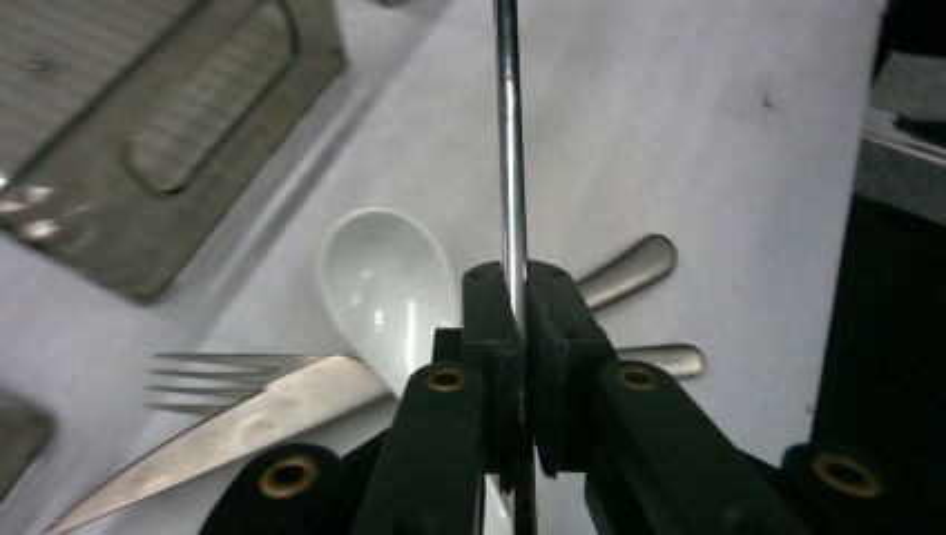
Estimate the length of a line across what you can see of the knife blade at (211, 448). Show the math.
Actual span ≈ 1.5 cm
Edge pixels: (200, 423), (218, 464)
Span in the image = sqrt((218 - 200)^2 + (464 - 423)^2) = 45 px
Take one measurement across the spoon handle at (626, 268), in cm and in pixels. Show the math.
Actual span ≈ 1.5 cm
Edge pixels: (619, 257), (640, 288)
Span in the image = sqrt((640 - 619)^2 + (288 - 257)^2) = 37 px
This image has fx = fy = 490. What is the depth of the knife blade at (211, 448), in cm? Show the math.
Distance from the camera = focal length * actual span / span in the image = 490 * 1.5 / 45 = 16.3 cm
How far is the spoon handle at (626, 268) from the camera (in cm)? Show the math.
Distance from the camera = focal length * actual span / span in the image = 490 * 1.5 / 37 = 19.9 cm
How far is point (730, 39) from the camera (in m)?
0.26
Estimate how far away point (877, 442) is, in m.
0.22
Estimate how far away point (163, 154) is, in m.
0.16
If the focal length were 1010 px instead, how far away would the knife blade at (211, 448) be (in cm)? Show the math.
Distance from the camera = focal length * actual span / span in the image = 1010 * 1.5 / 45 = 33.7 cm
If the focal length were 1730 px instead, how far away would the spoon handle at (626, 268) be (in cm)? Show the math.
Distance from the camera = focal length * actual span / span in the image = 1730 * 1.5 / 37 = 70.1 cm
